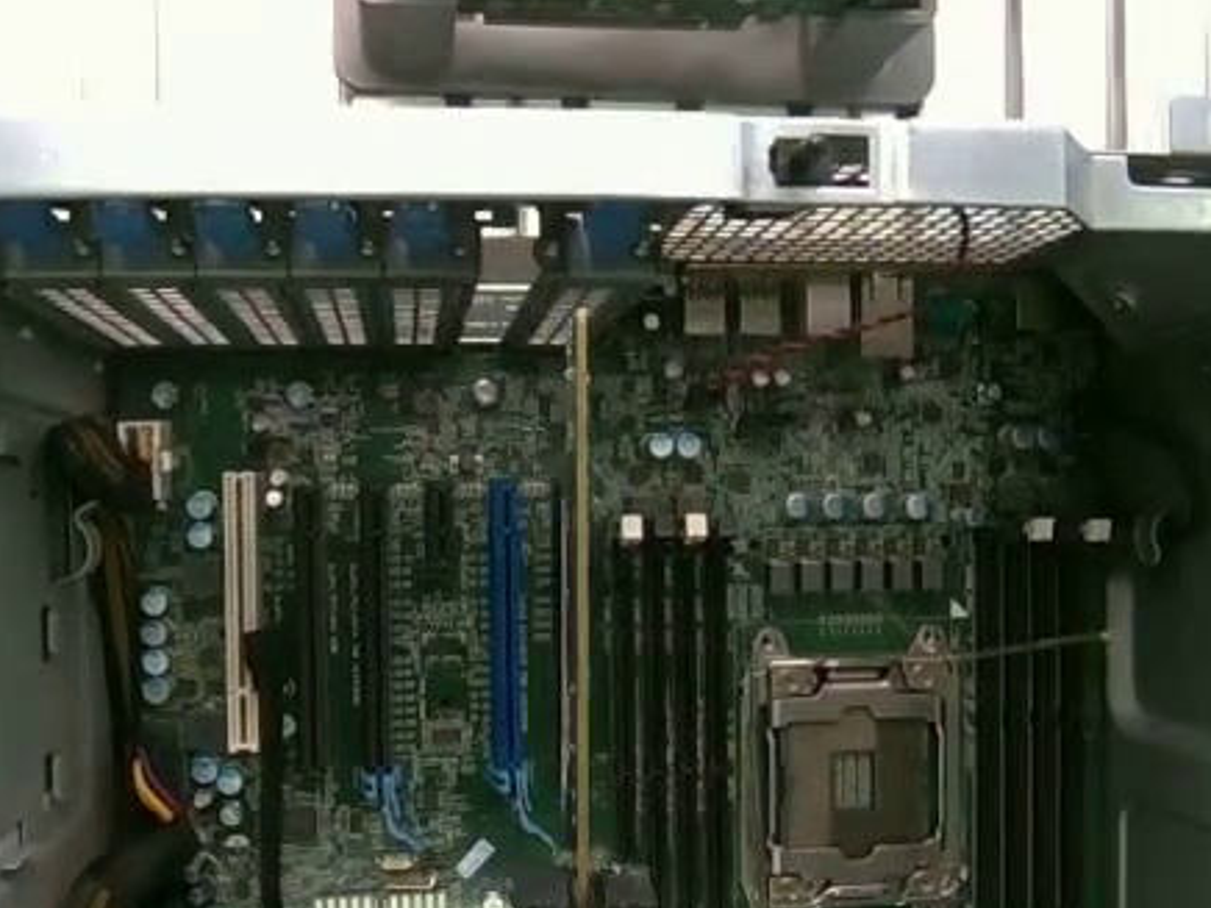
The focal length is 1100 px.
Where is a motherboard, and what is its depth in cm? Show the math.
Position in the image: (698, 598)
Edge pixels: (143, 660), (1101, 660)
Span in pixels = 1101 - 143 = 958 px
True span ~ 31.7 cm
Depth = focal length * true span / span in pixels = 1100 * 31.7 / 958 = 36.4 cm
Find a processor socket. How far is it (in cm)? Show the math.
Position in the image: (851, 820)
Edge pixels: (849, 660), (854, 907)
Span in pixels = sqrt((854 - 849)**2 + (907 - 660)**2) = 247 px
True span ~ 8.2 cm
Depth = focal length * true span / span in pixels = 1100 * 8.2 / 247 = 36.5 cm
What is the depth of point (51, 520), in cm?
28.7
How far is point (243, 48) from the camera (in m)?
0.359
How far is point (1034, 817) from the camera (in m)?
0.370
